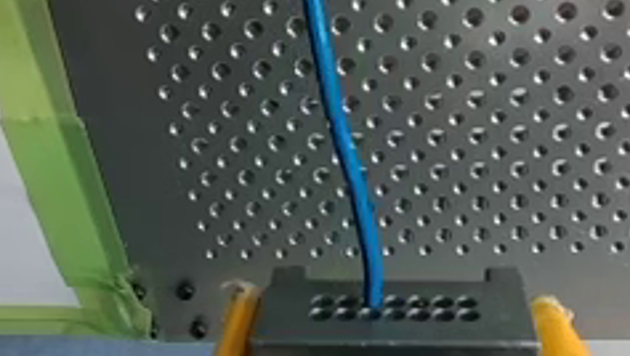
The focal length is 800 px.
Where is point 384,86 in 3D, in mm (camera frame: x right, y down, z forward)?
(33, -43, 376)

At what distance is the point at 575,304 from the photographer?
1.411 feet

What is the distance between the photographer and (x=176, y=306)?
0.477 meters

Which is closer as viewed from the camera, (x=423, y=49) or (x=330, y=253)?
(x=423, y=49)

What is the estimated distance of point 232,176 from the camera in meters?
0.419

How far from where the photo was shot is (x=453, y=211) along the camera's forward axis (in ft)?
1.342

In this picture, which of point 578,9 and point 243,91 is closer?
point 578,9

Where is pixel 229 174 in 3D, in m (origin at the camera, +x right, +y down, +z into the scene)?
(-0.044, -0.002, 0.419)

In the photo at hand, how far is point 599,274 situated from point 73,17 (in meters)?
0.293

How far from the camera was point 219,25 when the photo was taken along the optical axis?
374 millimetres

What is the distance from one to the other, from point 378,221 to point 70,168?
0.537 ft

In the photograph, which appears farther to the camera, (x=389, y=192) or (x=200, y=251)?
(x=200, y=251)

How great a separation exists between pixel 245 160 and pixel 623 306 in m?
0.219

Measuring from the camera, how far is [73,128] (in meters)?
0.420

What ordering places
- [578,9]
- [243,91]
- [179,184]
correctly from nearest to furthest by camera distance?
[578,9]
[243,91]
[179,184]

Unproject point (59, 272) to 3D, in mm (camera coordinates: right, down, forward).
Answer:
(-148, 55, 482)

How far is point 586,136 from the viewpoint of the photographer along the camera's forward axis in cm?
37.4

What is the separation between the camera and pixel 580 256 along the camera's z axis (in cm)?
41.2

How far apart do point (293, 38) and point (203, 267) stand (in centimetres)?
15.3

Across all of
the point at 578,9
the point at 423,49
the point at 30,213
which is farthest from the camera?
the point at 30,213

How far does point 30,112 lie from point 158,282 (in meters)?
0.118

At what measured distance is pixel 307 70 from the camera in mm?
384

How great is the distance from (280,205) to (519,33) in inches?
6.04
